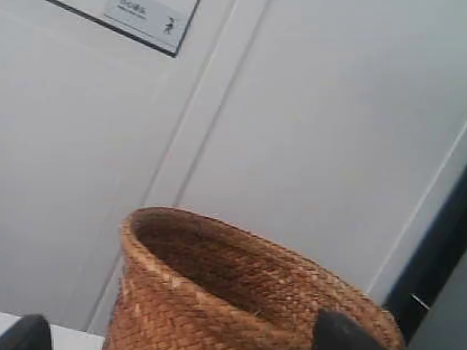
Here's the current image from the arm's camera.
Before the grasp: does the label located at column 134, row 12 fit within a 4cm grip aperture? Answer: no
